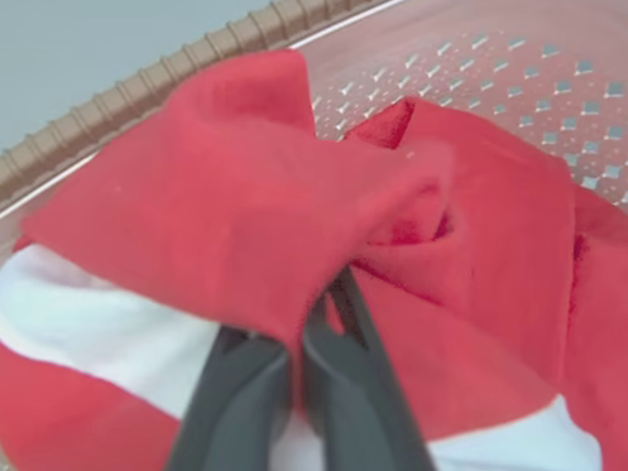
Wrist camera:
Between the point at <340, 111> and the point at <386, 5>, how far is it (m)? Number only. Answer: 0.06
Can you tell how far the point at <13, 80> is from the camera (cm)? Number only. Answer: 33
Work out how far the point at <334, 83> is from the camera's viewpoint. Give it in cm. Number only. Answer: 22
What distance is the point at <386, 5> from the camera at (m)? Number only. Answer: 0.19
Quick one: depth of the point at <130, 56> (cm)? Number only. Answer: 33
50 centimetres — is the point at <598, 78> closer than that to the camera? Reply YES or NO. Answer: YES
